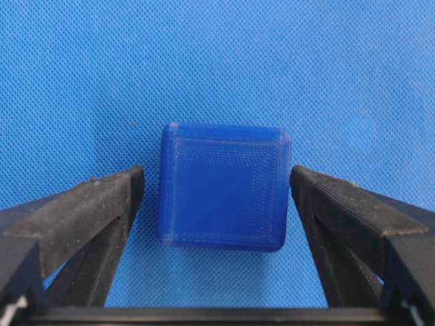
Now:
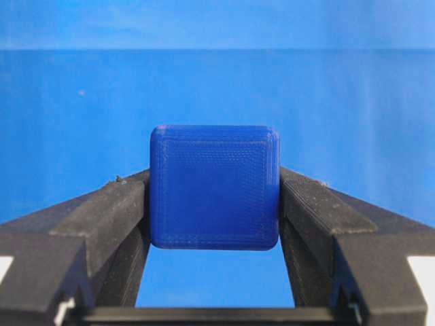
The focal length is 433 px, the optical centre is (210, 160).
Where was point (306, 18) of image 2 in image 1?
out of view
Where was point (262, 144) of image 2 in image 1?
moved
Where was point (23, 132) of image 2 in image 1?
out of view
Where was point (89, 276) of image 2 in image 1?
on the gripper
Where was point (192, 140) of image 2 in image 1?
moved
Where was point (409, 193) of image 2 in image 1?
out of view
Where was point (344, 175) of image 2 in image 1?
out of view
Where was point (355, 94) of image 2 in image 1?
out of view
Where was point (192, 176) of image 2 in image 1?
moved
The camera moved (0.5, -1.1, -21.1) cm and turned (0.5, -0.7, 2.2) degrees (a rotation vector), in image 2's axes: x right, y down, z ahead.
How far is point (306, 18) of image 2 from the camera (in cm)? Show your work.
Same point in image 1: out of view, so can't triangulate
Estimated depth ≈ 37.5 cm
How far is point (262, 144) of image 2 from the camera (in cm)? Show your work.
Same point in image 1: it moved, so can't triangulate
Estimated depth ≈ 13.5 cm
